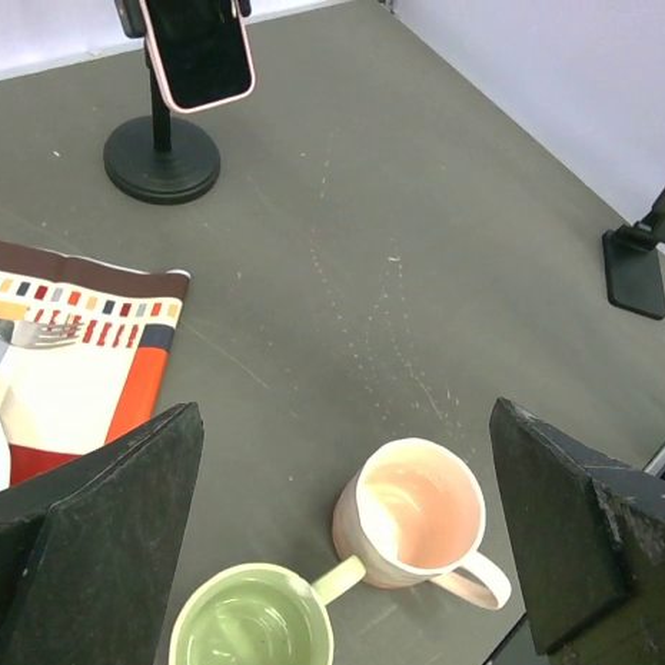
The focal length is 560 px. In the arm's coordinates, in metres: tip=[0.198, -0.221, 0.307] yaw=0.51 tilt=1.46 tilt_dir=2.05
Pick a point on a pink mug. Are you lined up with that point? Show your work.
Pink mug: at (411, 514)
Spot straight below the gripper: (260, 572)
Error right in the image ~ 0.121 m
Error up in the image ~ 0.065 m
Image right, in the arm's axes = (cos(yaw), sin(yaw)) = (cos(0.51), sin(0.51)) = (0.873, 0.488)
Image up, in the arm's axes = (-sin(yaw), cos(yaw)) = (-0.488, 0.873)
Move = error right * image right + error up * image up = 0.121 * (0.873, 0.488) + 0.065 * (-0.488, 0.873) = (0.074, 0.116) m
Goal = tip + move = (0.198, -0.221) + (0.074, 0.116) = (0.272, -0.105) m
Length of the move = sqrt(0.074**2 + 0.116**2) = 0.138 m
Lined up (within 0.02 m)? 0.138 >= 0.02, so no
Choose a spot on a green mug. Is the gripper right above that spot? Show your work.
Green mug: at (255, 628)
Spot straight below the gripper: (260, 572)
Error right in the image ~ 0.007 m
Error up in the image ~ -0.021 m
Image right, in the arm's axes = (cos(yaw), sin(yaw)) = (cos(0.51), sin(0.51)) = (0.873, 0.488)
Image up, in the arm's axes = (-sin(yaw), cos(yaw)) = (-0.488, 0.873)
Move = error right * image right + error up * image up = 0.007 * (0.873, 0.488) + (-0.021) * (-0.488, 0.873) = (0.016, -0.015) m
Goal = tip + move = (0.198, -0.221) + (0.016, -0.015) = (0.214, -0.236) m
Length of the move = sqrt(0.016**2 + (-0.015)**2) = 0.022 m
Lined up (within 0.02 m)? 0.022 >= 0.02, so no
